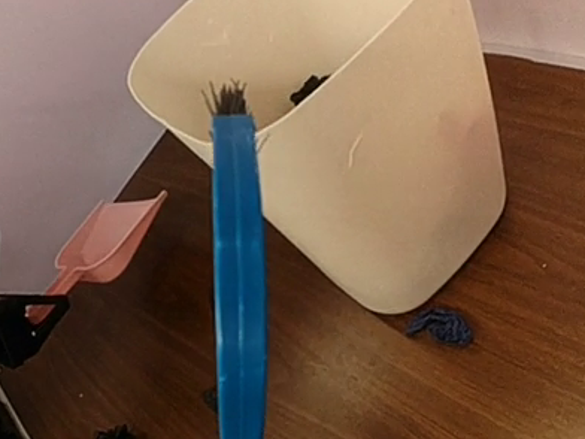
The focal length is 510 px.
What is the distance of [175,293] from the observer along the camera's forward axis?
58.9cm

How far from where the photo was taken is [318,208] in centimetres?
29.3

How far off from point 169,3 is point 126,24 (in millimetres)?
95

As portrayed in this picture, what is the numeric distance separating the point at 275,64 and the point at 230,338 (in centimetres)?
39.8

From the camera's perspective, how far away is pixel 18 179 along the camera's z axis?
2.263 ft

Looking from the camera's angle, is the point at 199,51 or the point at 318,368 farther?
the point at 318,368

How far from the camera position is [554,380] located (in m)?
0.347

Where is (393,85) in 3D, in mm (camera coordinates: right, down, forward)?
(54, -70, 259)

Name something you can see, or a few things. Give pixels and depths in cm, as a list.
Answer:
- blue brush [239,285]: 7.3 cm

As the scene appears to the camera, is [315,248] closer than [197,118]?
Yes

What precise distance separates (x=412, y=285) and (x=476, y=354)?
8.1cm

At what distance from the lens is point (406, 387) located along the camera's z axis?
403 millimetres

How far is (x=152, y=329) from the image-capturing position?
1.880 feet

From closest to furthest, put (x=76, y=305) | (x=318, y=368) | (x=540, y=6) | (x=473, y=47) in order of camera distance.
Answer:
(x=473, y=47)
(x=318, y=368)
(x=540, y=6)
(x=76, y=305)

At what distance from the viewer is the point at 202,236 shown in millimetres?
621

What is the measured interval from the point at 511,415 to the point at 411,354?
0.104 m

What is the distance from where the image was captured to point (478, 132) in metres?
0.340

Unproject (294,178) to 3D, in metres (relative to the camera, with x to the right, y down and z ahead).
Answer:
(0.001, -0.022, 0.268)
